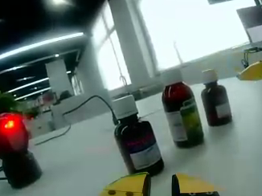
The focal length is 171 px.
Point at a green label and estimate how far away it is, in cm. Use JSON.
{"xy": [193, 122], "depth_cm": 24.8}
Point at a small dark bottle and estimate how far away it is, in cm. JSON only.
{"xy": [216, 100], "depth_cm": 28.9}
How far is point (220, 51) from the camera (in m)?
1.617
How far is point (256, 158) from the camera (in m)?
0.170
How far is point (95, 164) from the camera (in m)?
0.297
